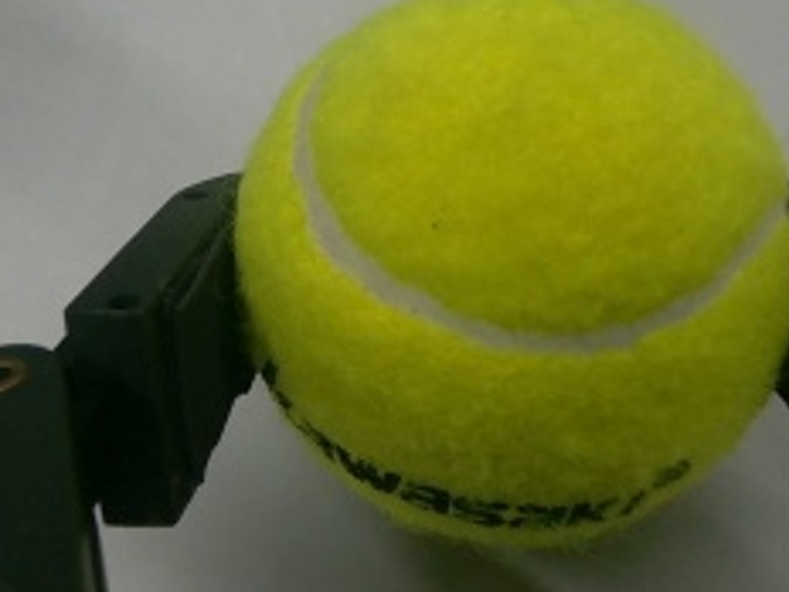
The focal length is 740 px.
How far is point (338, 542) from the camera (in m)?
0.111
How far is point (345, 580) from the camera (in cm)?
10.8
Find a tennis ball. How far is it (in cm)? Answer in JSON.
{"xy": [518, 246], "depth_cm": 5.4}
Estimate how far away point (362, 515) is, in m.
0.114
